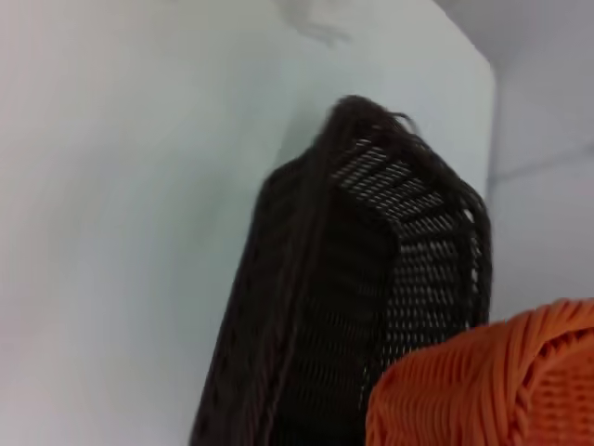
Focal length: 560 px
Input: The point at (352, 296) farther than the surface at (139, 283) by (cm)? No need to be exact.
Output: ~14 cm
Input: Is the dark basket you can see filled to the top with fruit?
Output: No, it isn't.
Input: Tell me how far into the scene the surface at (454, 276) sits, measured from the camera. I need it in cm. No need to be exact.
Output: ~52 cm
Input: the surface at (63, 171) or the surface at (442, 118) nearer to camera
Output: The surface at (63, 171)
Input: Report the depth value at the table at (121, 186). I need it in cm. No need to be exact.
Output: ~38 cm
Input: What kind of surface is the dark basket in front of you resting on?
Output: It is resting on a smooth, white tabletop.
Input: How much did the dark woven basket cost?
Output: I can't tell from the photo.
